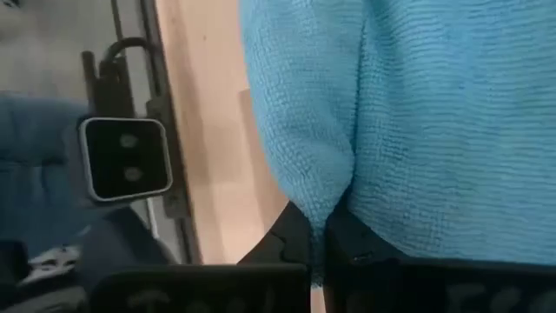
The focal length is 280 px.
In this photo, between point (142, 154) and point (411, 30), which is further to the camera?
point (142, 154)

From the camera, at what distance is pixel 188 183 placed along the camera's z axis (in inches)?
6.78

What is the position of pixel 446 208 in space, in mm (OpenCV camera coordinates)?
(56, 17, 92)

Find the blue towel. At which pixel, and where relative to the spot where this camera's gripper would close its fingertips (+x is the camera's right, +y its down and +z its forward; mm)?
[321, 209], offset (3, -2, -21)

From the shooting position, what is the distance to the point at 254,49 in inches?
4.09

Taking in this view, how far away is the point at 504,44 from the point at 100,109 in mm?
184

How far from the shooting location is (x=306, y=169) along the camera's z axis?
0.313ft

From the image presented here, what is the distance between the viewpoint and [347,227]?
7.7cm

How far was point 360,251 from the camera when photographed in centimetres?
6.4

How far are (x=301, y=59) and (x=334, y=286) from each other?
7.4 centimetres

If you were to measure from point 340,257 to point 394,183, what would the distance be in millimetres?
43

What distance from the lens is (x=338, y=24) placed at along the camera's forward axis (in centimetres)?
10.2

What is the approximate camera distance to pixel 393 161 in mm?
97

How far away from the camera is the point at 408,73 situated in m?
0.10

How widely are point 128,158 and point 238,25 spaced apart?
0.304 ft

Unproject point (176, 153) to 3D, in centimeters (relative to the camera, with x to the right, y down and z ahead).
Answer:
(-6.4, -0.3, 17.8)

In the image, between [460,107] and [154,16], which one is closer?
[460,107]

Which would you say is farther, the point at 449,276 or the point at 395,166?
the point at 395,166
